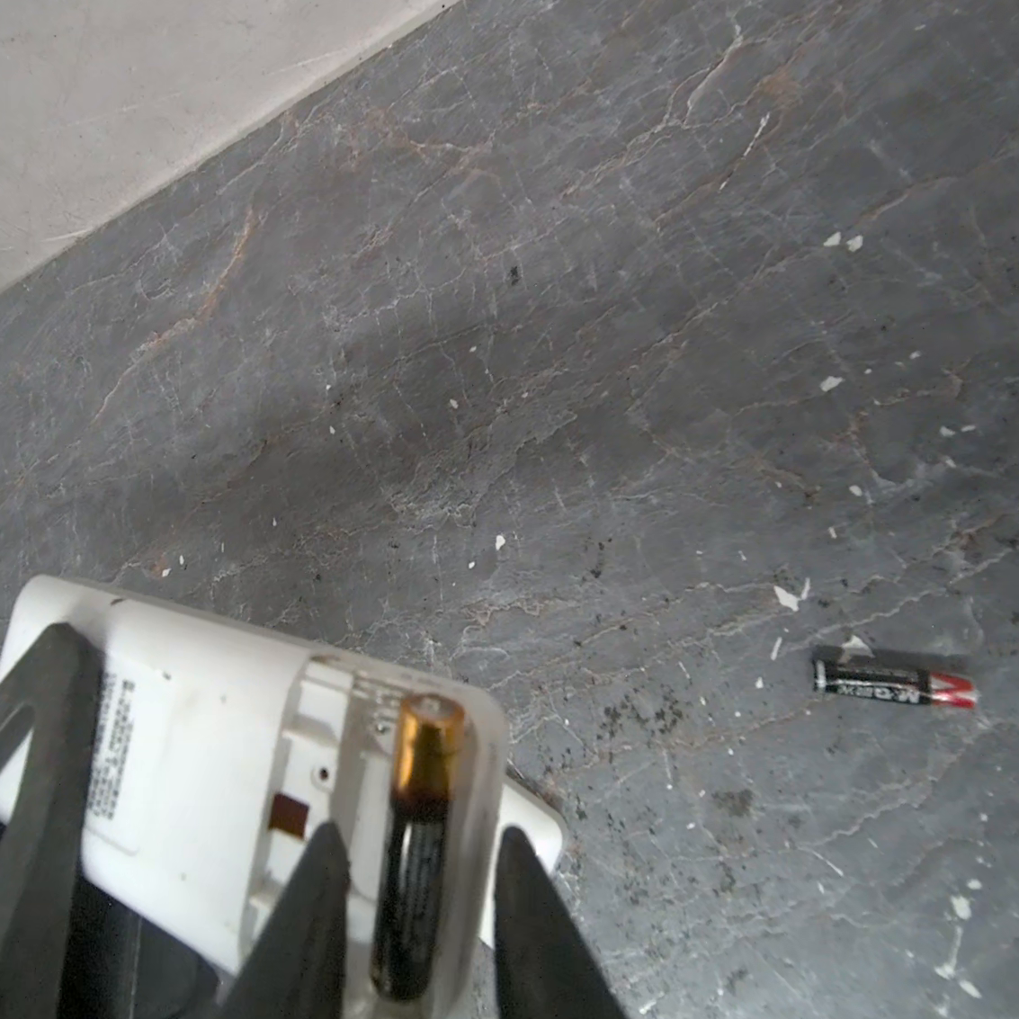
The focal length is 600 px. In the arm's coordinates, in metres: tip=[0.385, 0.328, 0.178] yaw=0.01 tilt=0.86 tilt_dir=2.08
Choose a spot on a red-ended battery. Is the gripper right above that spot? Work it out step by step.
Red-ended battery: at (855, 679)
Spot straight below the gripper: (414, 852)
Error right in the image ≈ 0.079 m
Error up in the image ≈ 0.024 m
Image right, in the arm's axes = (cos(yaw), sin(yaw)) = (cos(0.01), sin(0.01)) = (1.000, 0.010)
Image up, in the arm's axes = (-sin(yaw), cos(yaw)) = (-0.010, 1.000)
Move = error right × image right + error up × image up = 0.079 × (1.000, 0.010) + 0.024 × (-0.010, 1.000) = (0.079, 0.025) m
Target = tip + move = (0.385, 0.328) + (0.079, 0.025) = (0.464, 0.353) m
Length of the move = √(0.079² + 0.025²) = 0.083 m
Lined up (within 0.02 m)? 0.083 ≥ 0.02, so no
